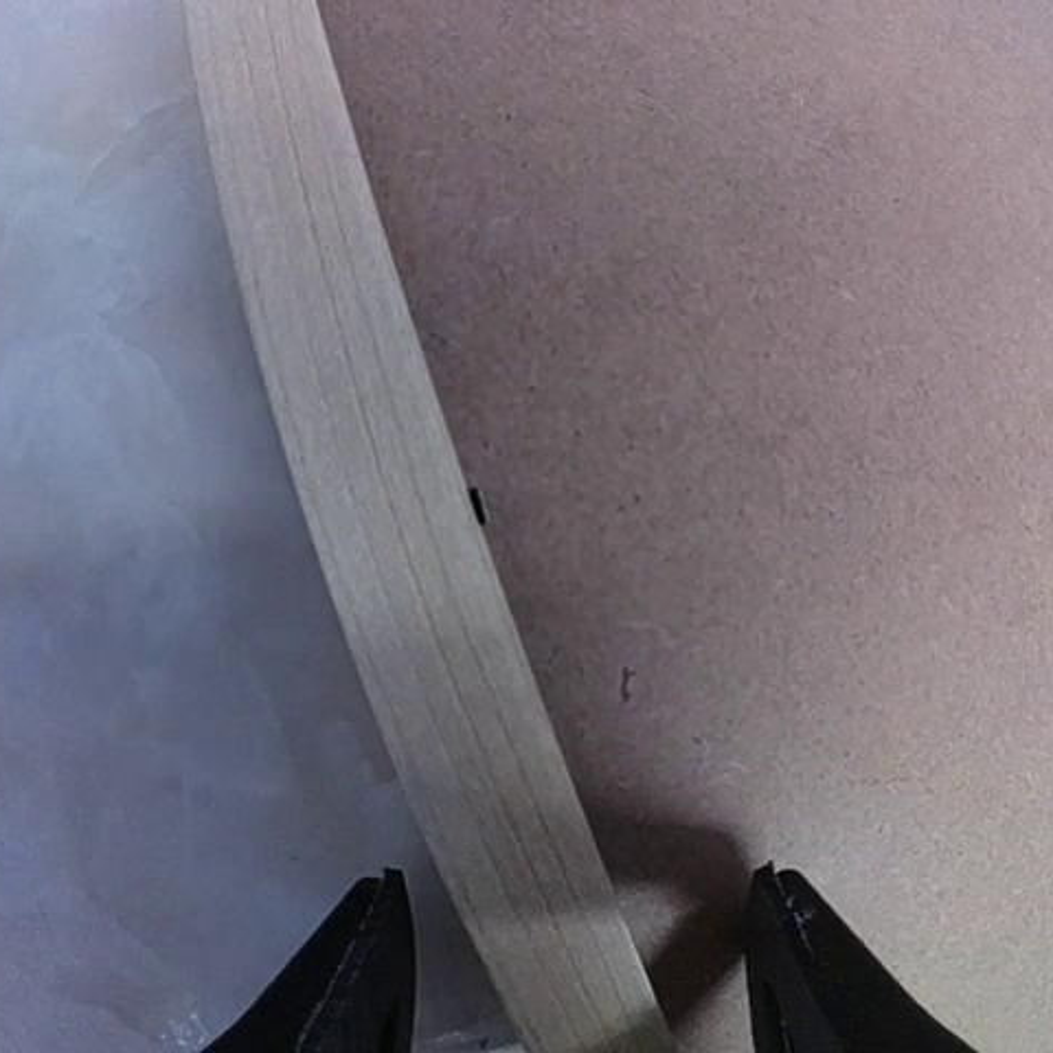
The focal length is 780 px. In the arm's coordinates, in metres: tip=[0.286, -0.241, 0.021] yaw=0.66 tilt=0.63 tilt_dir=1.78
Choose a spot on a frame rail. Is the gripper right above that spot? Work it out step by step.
Frame rail: pixel (380, 505)
Spot straight below the gripper: (577, 911)
Error right in the picture ≈ -0.025 m
Error up in the picture ≈ 0.052 m
Picture right, in the arm's axes = (cos(yaw), sin(yaw)) = (cos(0.66), sin(0.66)) = (0.790, 0.613)
Picture up, in the arm's axes = (-sin(yaw), cos(yaw)) = (-0.613, 0.790)
Move = error right × picture right + error up × picture up = -0.025 × (0.790, 0.613) + 0.052 × (-0.613, 0.790) = (-0.052, 0.026) m
Goal = tip + move = (0.286, -0.241) + (-0.052, 0.026) = (0.234, -0.215) m
Distance to move = √((-0.052)² + 0.026²) = 0.058 m
Lined up (within 0.02 m)? 0.058 ≥ 0.02, so no
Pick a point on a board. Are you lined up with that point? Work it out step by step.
Board: pixel (852, 439)
Spot straight below the gripper: (577, 911)
Error right in the picture ≈ 0.042 m
Error up in the picture ≈ 0.064 m
Picture right, in the arm's axes = (cos(yaw), sin(yaw)) = (cos(0.66), sin(0.66)) = (0.790, 0.613)
Picture up, in the arm's axes = (-sin(yaw), cos(yaw)) = (-0.613, 0.790)
Move = error right × picture right + error up × picture up = 0.042 × (0.790, 0.613) + 0.064 × (-0.613, 0.790) = (-0.006, 0.076) m
Goal = tip + move = (0.286, -0.241) + (-0.006, 0.076) = (0.280, -0.165) m
Distance to move = √((-0.006)² + 0.076²) = 0.076 m
Lined up (within 0.02 m)? 0.076 ≥ 0.02, so no
